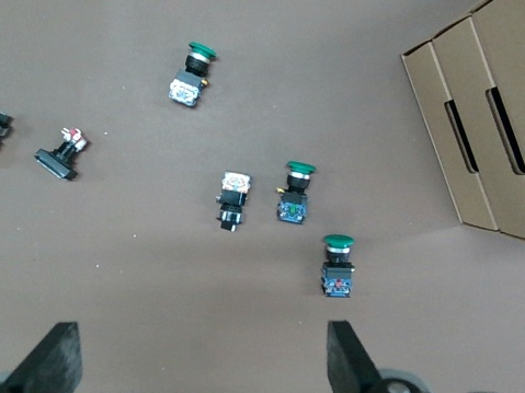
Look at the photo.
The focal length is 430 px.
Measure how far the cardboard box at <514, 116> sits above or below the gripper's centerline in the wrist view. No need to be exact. 9 centimetres up
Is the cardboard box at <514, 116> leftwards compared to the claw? no
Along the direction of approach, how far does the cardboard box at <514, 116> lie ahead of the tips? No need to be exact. 23 centimetres
